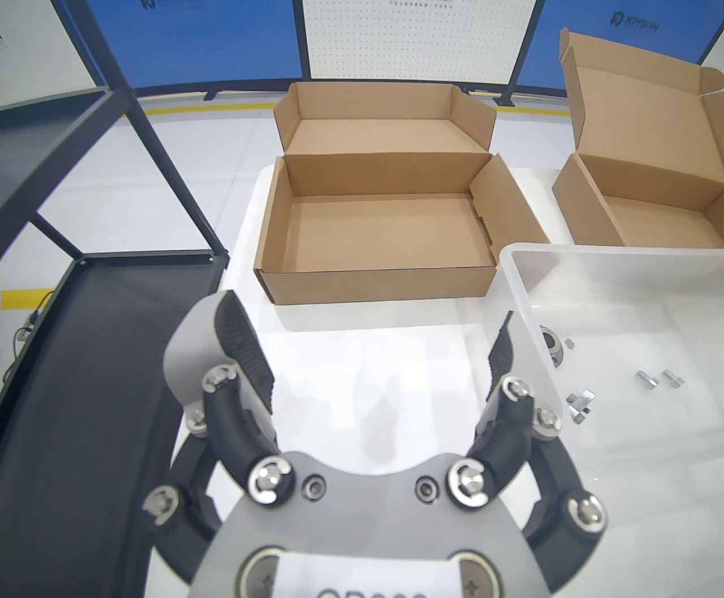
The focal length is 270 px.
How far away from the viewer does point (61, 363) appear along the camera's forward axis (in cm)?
42.9

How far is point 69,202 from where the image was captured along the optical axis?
122.3 centimetres

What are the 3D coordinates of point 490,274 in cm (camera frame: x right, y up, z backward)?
(14.4, 2.9, -29.2)

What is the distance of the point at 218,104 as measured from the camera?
5.572 feet

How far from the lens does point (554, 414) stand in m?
0.079

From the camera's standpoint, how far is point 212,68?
1.492 metres

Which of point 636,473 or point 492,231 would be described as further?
point 492,231

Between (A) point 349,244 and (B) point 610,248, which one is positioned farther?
(A) point 349,244

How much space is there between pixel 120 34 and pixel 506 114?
90.93 inches

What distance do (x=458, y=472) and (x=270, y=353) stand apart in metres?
0.262

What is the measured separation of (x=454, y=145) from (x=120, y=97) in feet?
1.517

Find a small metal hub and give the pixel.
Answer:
(552, 342)

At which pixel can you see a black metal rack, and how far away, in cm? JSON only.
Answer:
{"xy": [84, 316], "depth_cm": 48.1}

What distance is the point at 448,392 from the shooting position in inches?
10.85

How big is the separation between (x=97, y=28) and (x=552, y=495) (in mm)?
546

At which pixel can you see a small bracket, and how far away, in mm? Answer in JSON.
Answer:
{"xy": [580, 404], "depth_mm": 254}

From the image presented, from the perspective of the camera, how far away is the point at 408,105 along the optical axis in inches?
20.08

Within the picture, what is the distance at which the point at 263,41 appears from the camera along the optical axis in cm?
141.0

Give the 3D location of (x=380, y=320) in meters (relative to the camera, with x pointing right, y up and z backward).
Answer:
(0.027, -0.022, -0.317)
